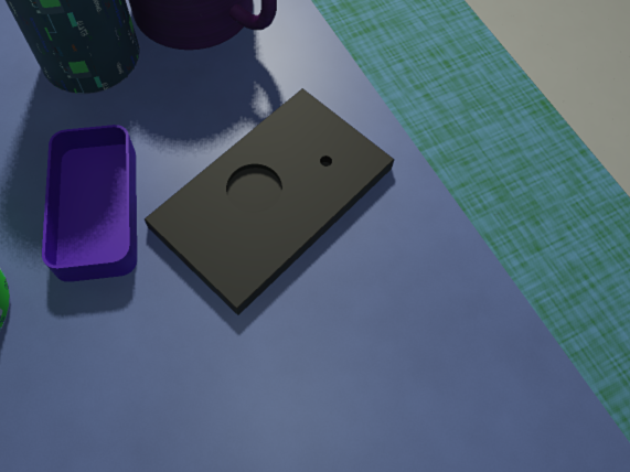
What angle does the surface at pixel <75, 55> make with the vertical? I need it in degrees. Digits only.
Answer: 0
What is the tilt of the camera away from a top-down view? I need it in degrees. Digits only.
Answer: 25
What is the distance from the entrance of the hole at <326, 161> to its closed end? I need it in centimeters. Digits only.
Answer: 0.7
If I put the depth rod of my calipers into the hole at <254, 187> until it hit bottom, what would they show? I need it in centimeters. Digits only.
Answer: 0.5
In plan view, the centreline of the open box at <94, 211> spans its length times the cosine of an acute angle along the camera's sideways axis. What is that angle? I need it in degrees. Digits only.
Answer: 82
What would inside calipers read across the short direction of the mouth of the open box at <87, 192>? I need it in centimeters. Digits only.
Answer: 4.4
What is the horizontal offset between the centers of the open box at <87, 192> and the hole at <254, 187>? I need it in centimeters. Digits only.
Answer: 9.5
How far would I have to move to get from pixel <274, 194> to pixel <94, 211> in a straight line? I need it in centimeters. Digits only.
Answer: 10.8
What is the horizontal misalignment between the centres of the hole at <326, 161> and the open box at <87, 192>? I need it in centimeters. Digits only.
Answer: 14.0
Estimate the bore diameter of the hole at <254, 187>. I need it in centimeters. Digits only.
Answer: 3.3
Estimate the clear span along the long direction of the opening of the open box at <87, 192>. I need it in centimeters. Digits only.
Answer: 8.7
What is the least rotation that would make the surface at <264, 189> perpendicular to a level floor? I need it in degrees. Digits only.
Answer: 90
